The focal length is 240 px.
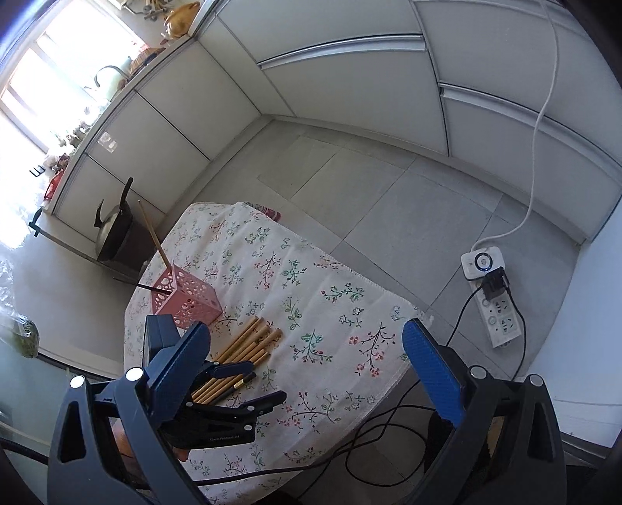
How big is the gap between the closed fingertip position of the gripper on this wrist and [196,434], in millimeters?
154

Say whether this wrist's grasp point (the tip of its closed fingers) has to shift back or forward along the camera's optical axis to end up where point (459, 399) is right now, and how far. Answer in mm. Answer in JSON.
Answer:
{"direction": "back", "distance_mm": 72}

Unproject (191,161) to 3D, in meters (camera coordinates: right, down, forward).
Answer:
(-0.650, -0.537, 1.152)

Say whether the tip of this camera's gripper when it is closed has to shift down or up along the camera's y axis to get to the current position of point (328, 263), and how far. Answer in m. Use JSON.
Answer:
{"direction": "up", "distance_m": 0.028}

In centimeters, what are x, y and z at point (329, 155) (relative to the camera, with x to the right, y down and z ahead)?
(8.5, -39.5, 86.9)

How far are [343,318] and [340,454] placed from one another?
41.5cm

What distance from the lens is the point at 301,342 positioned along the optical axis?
29.1cm

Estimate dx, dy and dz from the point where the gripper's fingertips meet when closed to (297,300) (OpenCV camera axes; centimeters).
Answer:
(-1.4, 2.2, 19.2)

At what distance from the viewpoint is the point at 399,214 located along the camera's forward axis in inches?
24.01

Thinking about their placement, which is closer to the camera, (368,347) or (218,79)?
(368,347)

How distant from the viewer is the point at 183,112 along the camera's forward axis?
964mm

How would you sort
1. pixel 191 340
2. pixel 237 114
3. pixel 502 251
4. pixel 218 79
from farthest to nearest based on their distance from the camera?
pixel 237 114 → pixel 218 79 → pixel 502 251 → pixel 191 340

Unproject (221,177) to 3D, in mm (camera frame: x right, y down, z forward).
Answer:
(-489, -453, 1255)

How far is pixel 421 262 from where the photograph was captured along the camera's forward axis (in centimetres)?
52.3

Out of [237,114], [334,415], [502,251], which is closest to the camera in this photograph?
[334,415]

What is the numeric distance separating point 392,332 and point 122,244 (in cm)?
116.2

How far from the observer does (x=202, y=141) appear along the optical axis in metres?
1.130

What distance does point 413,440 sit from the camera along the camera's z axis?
1.179ft

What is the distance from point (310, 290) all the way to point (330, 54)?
0.605m

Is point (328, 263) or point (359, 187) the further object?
point (359, 187)

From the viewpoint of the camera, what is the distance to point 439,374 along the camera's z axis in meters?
0.072

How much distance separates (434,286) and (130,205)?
1.435 meters

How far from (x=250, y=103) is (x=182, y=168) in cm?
54.3

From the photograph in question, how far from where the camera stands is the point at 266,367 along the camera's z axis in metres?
0.298

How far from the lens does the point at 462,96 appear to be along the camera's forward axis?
31.4 cm

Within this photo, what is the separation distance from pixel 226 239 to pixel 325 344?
30.4cm

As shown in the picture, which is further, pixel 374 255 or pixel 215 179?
pixel 215 179
